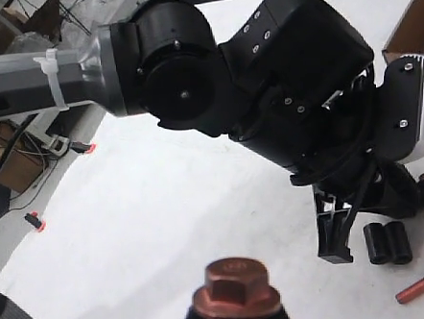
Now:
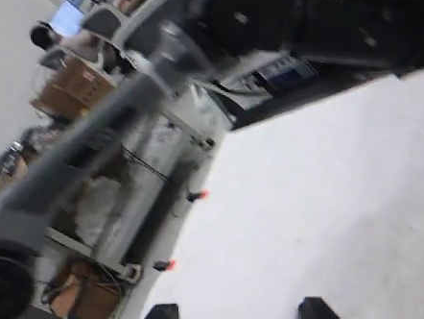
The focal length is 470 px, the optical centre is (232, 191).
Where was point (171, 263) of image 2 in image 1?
[91, 147]
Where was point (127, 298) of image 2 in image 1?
[50, 170]
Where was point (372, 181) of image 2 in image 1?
hidden
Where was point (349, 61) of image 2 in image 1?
moved
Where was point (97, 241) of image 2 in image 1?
hidden
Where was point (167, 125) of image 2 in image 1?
out of view
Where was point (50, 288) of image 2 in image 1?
out of view
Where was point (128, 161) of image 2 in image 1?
[63, 19]
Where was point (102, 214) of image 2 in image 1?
hidden
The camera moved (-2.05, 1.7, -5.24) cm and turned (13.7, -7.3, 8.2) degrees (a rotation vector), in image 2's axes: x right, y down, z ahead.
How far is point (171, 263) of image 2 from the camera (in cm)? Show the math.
In image 1: (91, 147)
Lens distortion: small
Corrected for the turn = (91, 147) rotated by (-13.7, 7.3, -8.2) degrees = (156, 275)
Shift in x = 156 - 171 = -15 px
Pixels from centre = 156 - 232 = -76 px
Depth = (focal length × move right - pixels from centre × move ahead) / shift = (470 × (-2.05) - (-76) × (-5.24)) / (-15) = (-963.5 - 398.24) / (-15) = -1361.74 / (-15) = 90.8 cm
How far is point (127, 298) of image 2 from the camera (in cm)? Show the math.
In image 1: (50, 170)
Lens distortion: small
Corrected for the turn = (50, 170) rotated by (-13.7, 7.3, -8.2) degrees = (119, 304)
Shift in x = 119 - 127 = -8 px, too small to triangulate
Depth ≈ 268.4 cm
